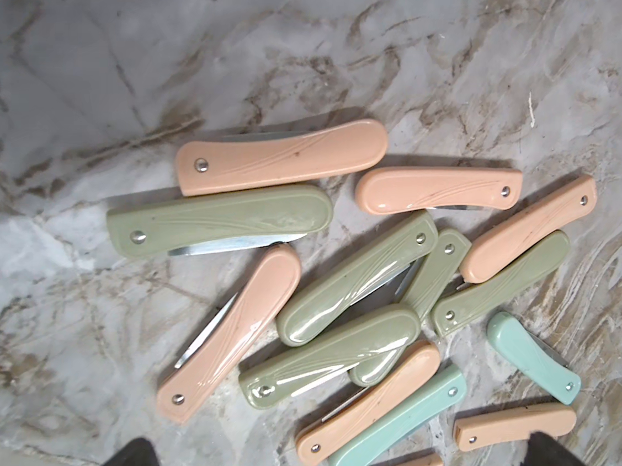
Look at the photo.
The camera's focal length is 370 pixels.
Going left to right through the image, is the mint teal knife at 444,390 the first of the mint teal knife at 444,390 and the sage-green fruit knife at 242,220 you would count? Format: JSON
Answer: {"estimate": "no"}
Sweeping the mint teal knife at 444,390 away from the sage-green fruit knife at 242,220 means moving it which way in the image, left or right? Format: JSON
Answer: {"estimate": "right"}
